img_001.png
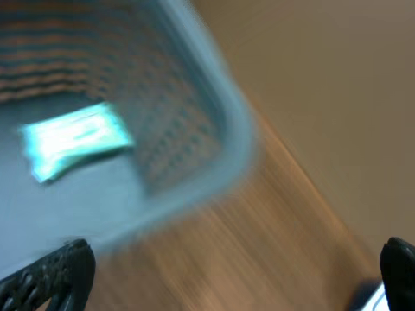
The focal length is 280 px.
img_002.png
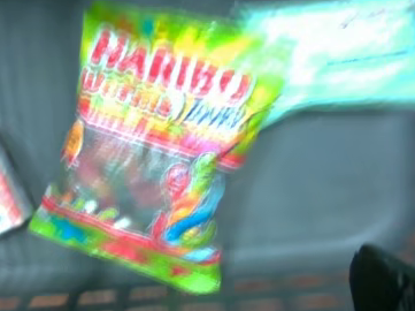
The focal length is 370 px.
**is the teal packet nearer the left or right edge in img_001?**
left

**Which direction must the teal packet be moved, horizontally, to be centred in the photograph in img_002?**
left

